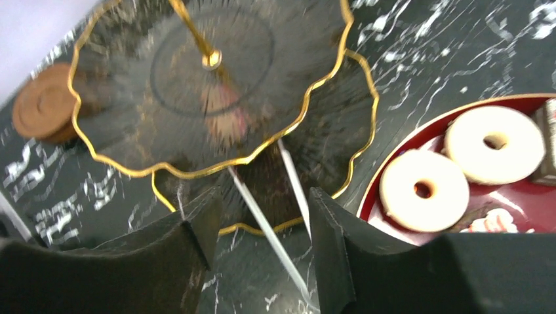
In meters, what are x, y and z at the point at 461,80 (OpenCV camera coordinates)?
(0.188, -0.082, 0.289)

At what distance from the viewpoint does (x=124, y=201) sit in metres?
0.33

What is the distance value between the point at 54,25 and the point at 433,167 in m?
0.61

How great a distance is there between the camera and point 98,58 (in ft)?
0.71

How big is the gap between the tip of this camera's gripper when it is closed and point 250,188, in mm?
150

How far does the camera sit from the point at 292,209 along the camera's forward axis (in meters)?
0.28

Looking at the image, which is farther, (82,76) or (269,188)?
(269,188)

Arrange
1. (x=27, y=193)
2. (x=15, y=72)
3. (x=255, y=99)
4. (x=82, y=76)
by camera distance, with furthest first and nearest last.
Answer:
(x=15, y=72) → (x=27, y=193) → (x=82, y=76) → (x=255, y=99)

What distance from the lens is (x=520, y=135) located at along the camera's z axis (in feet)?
0.75

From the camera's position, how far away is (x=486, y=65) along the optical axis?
288 millimetres

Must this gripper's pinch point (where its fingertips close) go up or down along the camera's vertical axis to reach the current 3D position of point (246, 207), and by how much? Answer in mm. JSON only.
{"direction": "down", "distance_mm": 31}

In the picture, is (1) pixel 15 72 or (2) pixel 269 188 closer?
(2) pixel 269 188

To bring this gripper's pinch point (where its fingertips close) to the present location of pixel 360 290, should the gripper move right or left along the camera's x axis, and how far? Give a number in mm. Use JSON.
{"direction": "right", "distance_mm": 24}

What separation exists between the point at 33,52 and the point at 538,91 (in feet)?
2.30

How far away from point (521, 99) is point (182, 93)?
0.28m

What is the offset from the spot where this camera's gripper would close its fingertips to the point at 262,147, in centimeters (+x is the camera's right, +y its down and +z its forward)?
(-0.1, -2.4, 0.7)

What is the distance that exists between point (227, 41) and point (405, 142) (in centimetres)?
17.5

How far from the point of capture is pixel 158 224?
94 millimetres

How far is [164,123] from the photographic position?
0.633ft

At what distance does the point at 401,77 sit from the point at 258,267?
24.8 cm

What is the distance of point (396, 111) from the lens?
295 millimetres

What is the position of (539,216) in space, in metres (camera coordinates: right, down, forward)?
(0.216, 0.047, 0.233)

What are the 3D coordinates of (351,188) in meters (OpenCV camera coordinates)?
(0.072, 0.028, 0.279)

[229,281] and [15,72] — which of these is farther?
[15,72]

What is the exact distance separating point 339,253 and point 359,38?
12.61 inches

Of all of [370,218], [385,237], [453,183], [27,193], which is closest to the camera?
[385,237]

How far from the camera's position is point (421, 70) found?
0.30 metres
